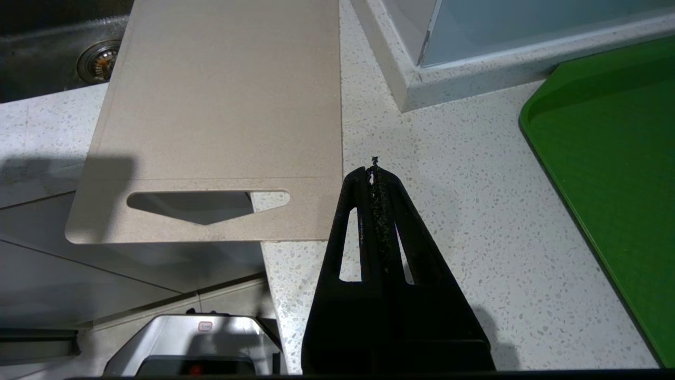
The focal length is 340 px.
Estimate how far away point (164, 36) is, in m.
0.398
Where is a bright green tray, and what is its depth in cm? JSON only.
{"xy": [598, 114], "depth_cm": 36.5}
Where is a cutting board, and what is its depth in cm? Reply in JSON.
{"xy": [219, 119], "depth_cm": 35.3}
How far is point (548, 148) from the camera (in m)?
0.347
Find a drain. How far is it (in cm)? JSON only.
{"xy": [97, 59], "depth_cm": 65.2}
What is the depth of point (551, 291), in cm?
29.1
